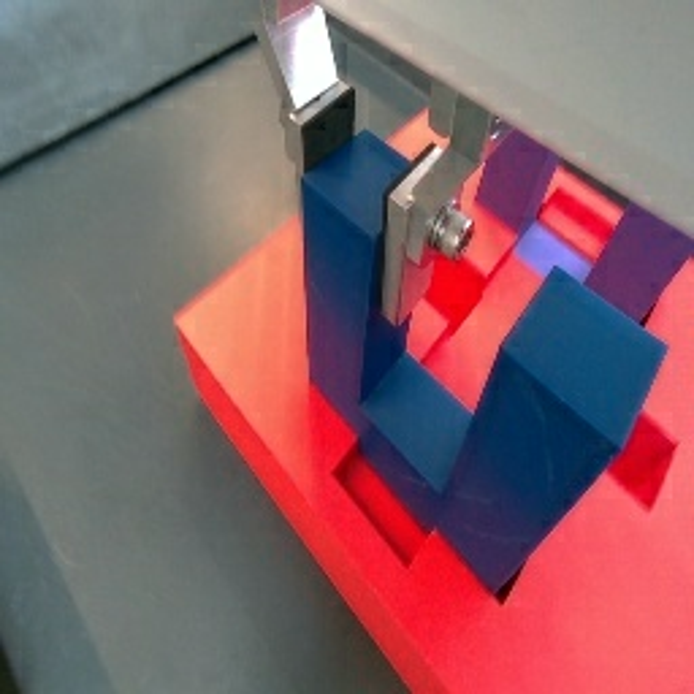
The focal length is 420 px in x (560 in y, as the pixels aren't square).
farther from viewpoint the surface at <635, 559> vs the surface at <584, 407> ... The surface at <635, 559>
the surface at <513, 101> distance from lens ... 70 millimeters
sensor-to-surface at <451, 304> distance ... 254 millimeters
distant one of the surface at <196, 272>, the surface at <622, 169> ... The surface at <196, 272>
the surface at <201, 473> depth estimate ... 226 millimeters
measured distance the surface at <513, 101> to the surface at <622, 169> ... 19 millimeters
